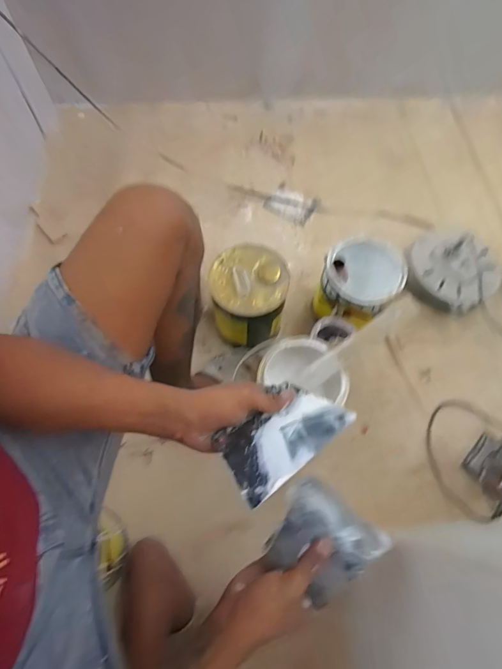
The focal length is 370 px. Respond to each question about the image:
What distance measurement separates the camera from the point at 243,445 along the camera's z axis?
406mm

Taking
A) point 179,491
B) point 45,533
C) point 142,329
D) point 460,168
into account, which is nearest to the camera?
point 45,533

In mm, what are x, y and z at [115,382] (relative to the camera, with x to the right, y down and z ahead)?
(-155, 55, 419)

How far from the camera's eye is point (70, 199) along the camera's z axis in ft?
3.404

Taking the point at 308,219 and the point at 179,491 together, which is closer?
the point at 179,491

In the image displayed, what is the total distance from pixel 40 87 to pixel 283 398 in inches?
43.32

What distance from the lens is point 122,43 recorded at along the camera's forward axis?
4.161ft

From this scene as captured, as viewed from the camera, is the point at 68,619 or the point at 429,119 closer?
the point at 68,619

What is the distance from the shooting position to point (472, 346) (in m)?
0.907

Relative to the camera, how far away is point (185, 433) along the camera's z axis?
40.9 centimetres

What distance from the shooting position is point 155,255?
48.1 cm

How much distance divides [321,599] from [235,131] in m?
1.258

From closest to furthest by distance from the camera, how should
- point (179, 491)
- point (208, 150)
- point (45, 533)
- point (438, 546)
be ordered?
1. point (45, 533)
2. point (179, 491)
3. point (438, 546)
4. point (208, 150)

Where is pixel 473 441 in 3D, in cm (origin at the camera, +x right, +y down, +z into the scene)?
(49.4, 23.7, 81.7)

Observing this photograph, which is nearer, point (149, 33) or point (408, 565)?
point (408, 565)

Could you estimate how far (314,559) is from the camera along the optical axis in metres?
0.393

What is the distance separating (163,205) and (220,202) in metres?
0.659

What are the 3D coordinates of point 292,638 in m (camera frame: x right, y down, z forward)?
(0.106, 0.778, 0.943)

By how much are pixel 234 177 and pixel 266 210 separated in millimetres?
137

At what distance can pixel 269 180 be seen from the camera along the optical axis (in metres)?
1.082

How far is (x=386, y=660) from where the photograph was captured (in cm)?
82.7

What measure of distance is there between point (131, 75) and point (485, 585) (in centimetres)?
193.6

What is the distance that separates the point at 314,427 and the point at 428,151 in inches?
41.40
